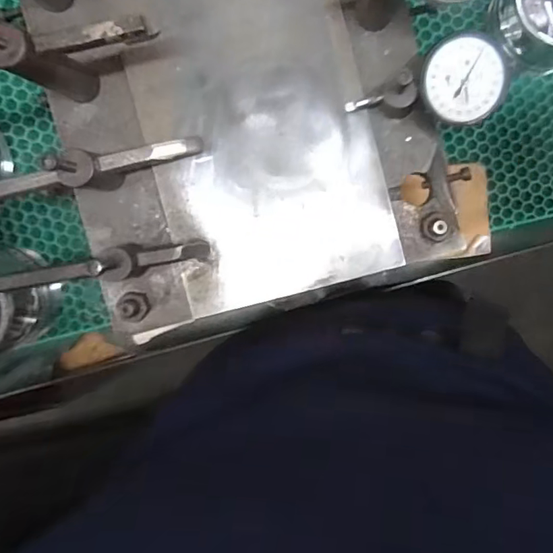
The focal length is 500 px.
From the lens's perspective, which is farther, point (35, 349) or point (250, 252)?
point (35, 349)

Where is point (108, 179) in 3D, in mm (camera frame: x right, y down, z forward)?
(-109, -67, 362)

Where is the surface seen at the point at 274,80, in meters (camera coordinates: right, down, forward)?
(0.000, -0.134, 0.338)

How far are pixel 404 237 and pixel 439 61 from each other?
0.12m

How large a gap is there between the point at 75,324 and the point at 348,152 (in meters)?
0.32

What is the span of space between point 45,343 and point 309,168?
30.9cm

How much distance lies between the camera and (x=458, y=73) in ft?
0.94

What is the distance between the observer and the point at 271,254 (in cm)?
35.7

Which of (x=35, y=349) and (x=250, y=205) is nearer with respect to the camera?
(x=250, y=205)

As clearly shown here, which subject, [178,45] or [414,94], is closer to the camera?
[414,94]

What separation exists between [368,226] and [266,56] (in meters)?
0.13

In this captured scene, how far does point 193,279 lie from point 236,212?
0.182ft

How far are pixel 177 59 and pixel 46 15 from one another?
0.10 metres

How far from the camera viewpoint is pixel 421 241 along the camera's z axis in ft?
1.12

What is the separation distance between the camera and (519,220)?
1.482 ft

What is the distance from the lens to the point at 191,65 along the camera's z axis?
0.35 m

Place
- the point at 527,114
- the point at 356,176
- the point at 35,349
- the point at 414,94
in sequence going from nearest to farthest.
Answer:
the point at 414,94, the point at 356,176, the point at 527,114, the point at 35,349

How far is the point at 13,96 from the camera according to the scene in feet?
1.64

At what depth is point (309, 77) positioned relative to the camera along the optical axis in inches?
13.14

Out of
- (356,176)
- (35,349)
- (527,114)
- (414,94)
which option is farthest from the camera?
(35,349)

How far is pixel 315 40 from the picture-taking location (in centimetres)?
33.0

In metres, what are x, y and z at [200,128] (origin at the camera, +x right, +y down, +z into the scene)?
(-0.049, -0.101, 0.348)

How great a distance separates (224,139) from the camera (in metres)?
0.35
